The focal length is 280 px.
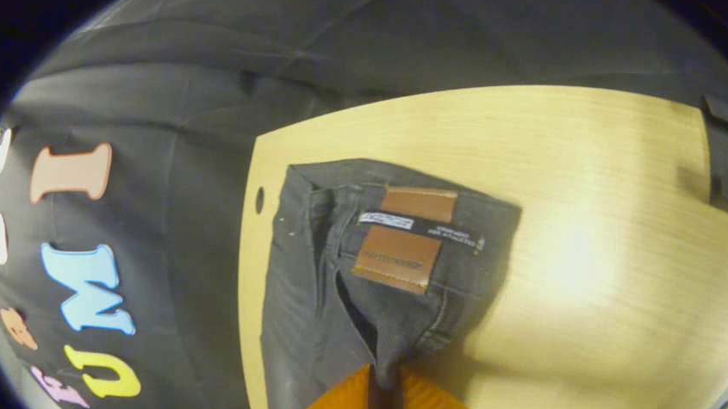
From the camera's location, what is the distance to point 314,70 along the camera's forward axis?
64.0 cm

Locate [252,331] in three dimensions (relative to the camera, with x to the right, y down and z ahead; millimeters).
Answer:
(-267, 319, 535)

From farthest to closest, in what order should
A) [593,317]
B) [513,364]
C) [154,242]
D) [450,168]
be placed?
[154,242] → [450,168] → [513,364] → [593,317]

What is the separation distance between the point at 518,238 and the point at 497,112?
90mm

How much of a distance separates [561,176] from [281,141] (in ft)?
1.438

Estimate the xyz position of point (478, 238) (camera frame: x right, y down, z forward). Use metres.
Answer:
(0.057, 0.018, 0.127)

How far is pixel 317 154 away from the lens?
33.2cm

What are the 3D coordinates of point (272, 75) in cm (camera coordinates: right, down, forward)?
(-26.6, -43.9, 69.7)

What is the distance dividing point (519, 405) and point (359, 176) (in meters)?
0.218

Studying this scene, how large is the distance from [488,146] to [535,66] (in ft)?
1.385

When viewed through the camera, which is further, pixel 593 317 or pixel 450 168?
pixel 450 168

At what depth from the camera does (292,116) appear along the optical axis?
82.4 cm

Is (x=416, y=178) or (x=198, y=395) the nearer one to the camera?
(x=416, y=178)

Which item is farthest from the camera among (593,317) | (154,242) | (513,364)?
(154,242)

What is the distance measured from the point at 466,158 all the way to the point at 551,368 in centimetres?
15.0

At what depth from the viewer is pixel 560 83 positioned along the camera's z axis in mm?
389

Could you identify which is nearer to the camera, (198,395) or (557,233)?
(557,233)

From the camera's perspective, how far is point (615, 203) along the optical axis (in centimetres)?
9.0

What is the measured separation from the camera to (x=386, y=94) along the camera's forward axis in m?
0.708

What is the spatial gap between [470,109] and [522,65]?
15.60 inches

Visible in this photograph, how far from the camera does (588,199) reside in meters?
0.102

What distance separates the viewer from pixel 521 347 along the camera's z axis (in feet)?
0.365

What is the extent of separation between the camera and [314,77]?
27.17 inches
